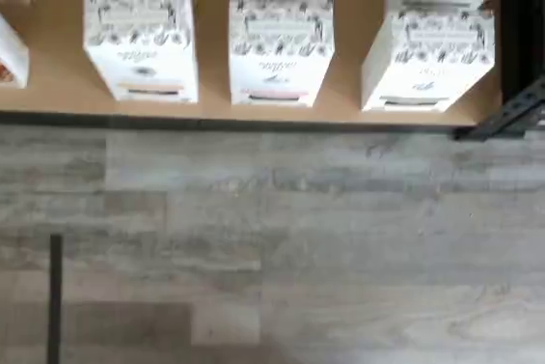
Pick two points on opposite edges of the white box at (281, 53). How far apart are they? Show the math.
True size ≈ 11.9 cm
Edge pixels: (230, 53), (333, 53)
Size in the image = 333 - 230 = 103 px
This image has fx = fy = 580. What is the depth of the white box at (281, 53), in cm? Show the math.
Depth = focal length · true size / size in the image = 580 · 11.9 / 103 = 67.0 cm
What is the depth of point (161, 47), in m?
0.678
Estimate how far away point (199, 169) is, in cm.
91.5
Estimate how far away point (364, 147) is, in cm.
92.1
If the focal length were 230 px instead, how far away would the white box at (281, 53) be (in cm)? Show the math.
Depth = focal length · true size / size in the image = 230 · 11.9 / 103 = 26.6 cm
